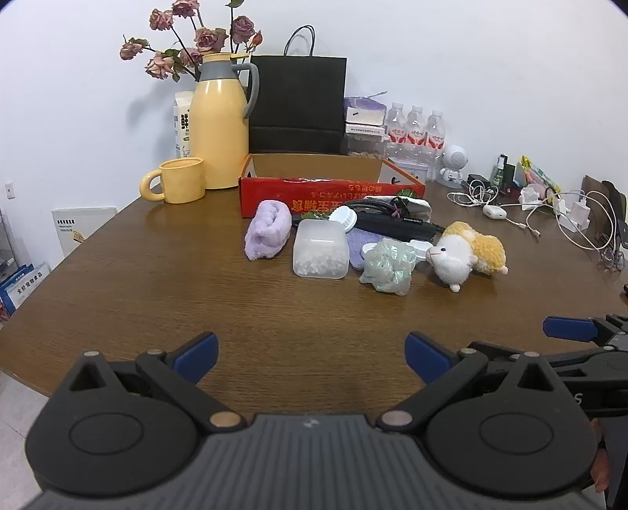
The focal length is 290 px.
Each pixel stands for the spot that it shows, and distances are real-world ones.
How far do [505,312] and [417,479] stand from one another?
0.35 m

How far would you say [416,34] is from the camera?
62.9 cm

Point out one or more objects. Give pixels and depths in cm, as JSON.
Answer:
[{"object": "wooden table", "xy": [137, 283], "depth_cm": 31.9}]

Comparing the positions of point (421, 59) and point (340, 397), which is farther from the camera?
point (421, 59)

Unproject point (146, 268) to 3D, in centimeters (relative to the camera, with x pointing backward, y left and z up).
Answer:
(-34.6, 22.2, -0.9)

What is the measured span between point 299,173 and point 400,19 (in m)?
0.58

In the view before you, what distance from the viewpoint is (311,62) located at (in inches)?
24.24

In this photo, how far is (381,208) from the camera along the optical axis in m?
0.44

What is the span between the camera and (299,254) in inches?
13.14

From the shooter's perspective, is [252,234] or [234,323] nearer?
[234,323]

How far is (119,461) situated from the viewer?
0.123 feet

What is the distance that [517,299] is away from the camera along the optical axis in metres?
0.33

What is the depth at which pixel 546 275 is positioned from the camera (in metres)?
0.39

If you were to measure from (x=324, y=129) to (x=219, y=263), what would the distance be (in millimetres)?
501

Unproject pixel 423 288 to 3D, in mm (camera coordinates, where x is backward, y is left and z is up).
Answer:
(-343, -137, -34)

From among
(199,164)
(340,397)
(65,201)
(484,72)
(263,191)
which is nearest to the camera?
(340,397)

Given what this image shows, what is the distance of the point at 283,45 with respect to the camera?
66.6cm

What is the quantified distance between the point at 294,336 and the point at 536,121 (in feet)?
3.57
